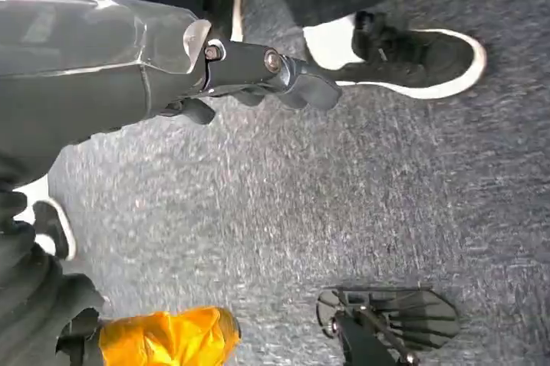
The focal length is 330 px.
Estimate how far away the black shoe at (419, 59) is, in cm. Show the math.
Actual size ≈ 26.2 cm
Endpoints: (306, 40), (483, 70)
Apparent size = √((483 − 306)² + (70 − 40)²) = 180 px
Depth = focal length × actual size ÷ apparent size = 330 × 26.2 ÷ 180 = 48.0 cm
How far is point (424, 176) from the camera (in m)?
0.539
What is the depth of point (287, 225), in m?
0.681
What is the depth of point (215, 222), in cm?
78.6
